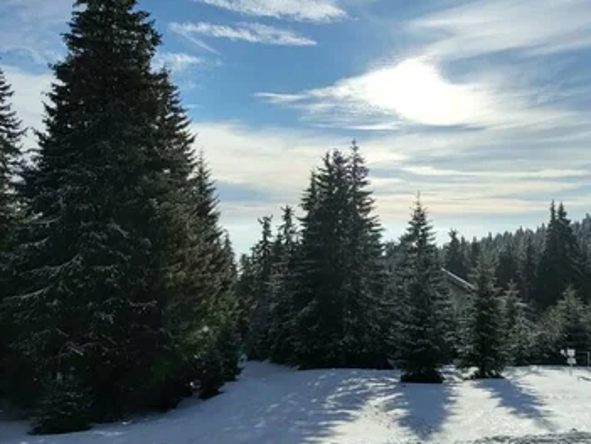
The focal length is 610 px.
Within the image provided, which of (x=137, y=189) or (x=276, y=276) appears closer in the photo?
(x=137, y=189)

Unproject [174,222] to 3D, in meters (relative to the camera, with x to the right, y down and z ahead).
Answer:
(-3.27, 0.02, 16.49)

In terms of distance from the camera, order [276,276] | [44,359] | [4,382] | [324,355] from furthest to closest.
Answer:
[276,276], [324,355], [4,382], [44,359]

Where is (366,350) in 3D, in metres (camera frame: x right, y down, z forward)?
(3.46, 6.26, 29.70)

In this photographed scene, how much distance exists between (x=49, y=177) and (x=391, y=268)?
20.2 metres

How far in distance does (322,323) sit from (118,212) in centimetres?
1655

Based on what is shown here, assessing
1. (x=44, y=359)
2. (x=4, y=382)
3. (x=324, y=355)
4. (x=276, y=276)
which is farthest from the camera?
(x=276, y=276)

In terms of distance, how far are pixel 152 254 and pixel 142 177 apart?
207 cm

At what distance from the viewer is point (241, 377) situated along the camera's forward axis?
1035 inches

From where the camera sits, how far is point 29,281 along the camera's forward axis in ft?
51.7

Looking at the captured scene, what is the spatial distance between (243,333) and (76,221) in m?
33.6

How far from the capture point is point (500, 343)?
2306 centimetres

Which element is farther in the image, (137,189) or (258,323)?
(258,323)

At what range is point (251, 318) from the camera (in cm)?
4611

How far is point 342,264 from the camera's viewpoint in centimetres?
3078

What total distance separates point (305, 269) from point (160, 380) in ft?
51.3

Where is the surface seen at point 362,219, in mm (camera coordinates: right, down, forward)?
(3590, -142, 32190)

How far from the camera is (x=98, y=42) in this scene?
16.2 m

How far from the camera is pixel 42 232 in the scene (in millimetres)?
15670

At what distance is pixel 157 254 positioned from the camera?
16.1 meters

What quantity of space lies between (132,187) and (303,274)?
53.4 feet

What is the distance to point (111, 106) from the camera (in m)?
16.2

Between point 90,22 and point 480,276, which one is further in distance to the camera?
point 480,276
